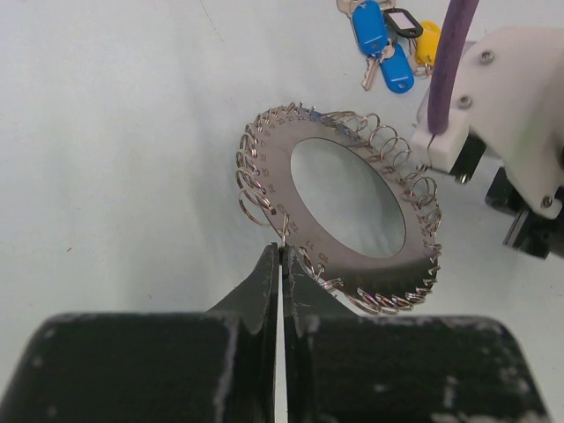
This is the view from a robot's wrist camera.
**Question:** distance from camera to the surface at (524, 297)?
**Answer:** 24.6 cm

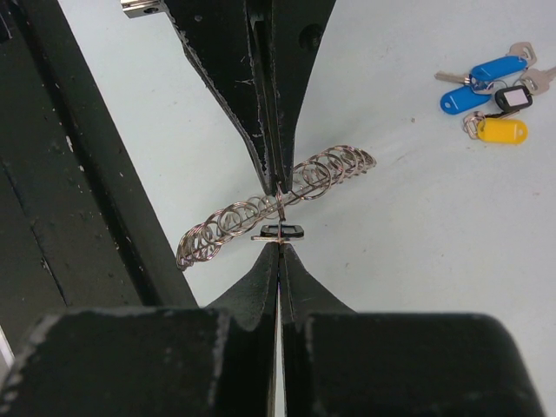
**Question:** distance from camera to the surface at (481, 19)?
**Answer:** 31.3 cm

